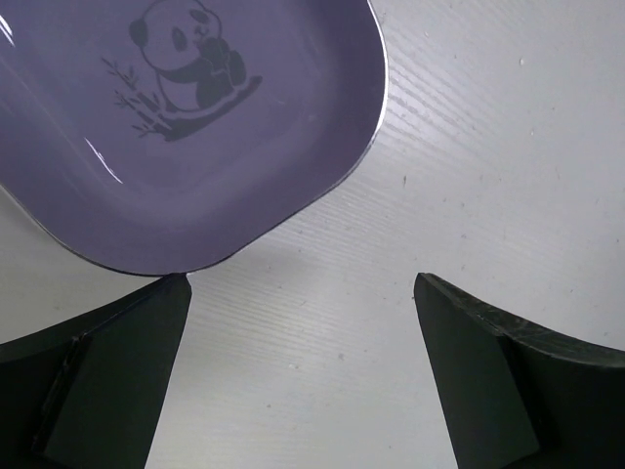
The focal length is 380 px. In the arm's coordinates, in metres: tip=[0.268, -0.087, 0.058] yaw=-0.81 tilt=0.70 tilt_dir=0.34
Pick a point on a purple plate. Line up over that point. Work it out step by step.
Purple plate: at (170, 127)
Spot straight below the gripper: (274, 250)
Offset right in the picture ≈ -0.042 m
Offset up in the picture ≈ 0.060 m
Picture right, in the arm's axes = (cos(yaw), sin(yaw)) = (cos(-0.81), sin(-0.81)) = (0.689, -0.724)
Picture up, in the arm's axes = (-sin(yaw), cos(yaw)) = (0.724, 0.689)
Move = offset right * picture right + offset up * picture up = -0.042 * (0.689, -0.724) + 0.060 * (0.724, 0.689) = (0.015, 0.072) m
New position = tip + move = (0.268, -0.087) + (0.015, 0.072) = (0.283, -0.015) m
Distance to move = sqrt(0.015^2 + 0.072^2) = 0.074 m
Lined up before moving (within 0.02 m)? 0.074 >= 0.02, so no
